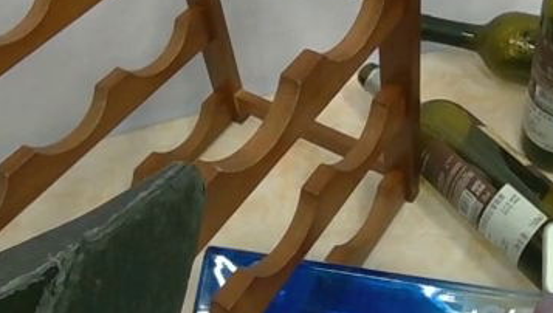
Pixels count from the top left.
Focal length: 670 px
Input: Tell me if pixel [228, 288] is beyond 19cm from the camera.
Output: yes
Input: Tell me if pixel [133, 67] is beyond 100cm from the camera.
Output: no
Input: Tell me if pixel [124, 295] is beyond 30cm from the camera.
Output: no
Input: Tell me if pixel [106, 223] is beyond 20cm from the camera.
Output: no
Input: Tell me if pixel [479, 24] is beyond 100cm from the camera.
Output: no
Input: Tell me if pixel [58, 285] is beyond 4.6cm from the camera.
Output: yes
